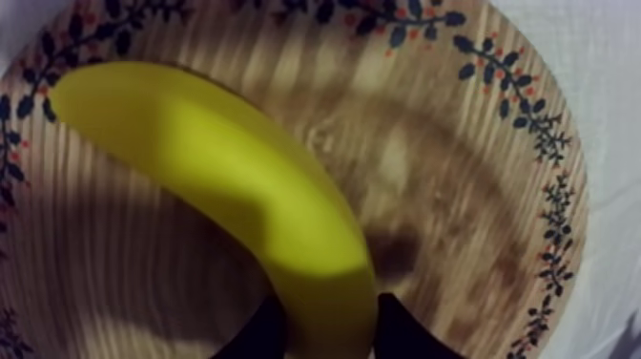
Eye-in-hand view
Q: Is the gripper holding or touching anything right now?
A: The dark gripper fingers are on either side of the lower end of the yellow banana and appear to be gripping it.
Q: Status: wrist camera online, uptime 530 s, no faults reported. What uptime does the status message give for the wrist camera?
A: The status message gives an uptime of 530 s.
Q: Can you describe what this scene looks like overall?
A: A yellow, banana-shaped object lies over a round plate with a wood-grain look and a rim decorated with dark leaves and small red berries. The plate rests on a pale, whitish surface, and dark gripper fingertips show at the bottom edge. The picture is a bit blurry, with shadows across the plate.
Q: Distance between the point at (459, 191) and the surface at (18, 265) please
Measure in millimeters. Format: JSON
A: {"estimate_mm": 191}
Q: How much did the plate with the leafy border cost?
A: I can't tell what it cost from a photo.
